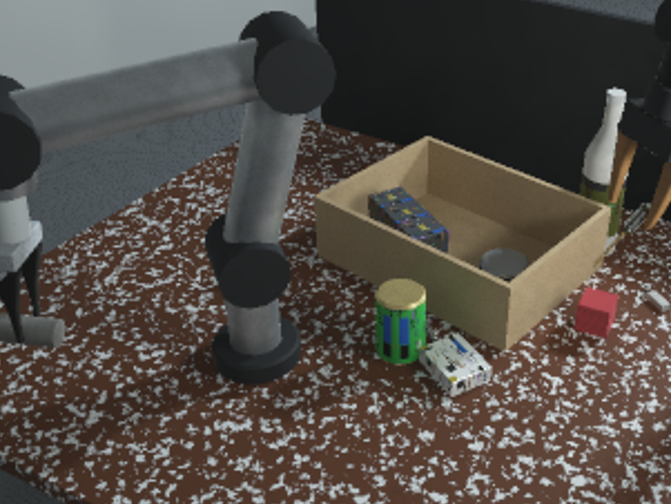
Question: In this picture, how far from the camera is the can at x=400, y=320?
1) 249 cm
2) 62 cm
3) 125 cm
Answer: 3

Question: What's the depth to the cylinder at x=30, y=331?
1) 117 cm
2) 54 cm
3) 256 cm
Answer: 1

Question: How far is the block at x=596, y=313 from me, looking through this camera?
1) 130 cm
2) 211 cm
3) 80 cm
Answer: 1

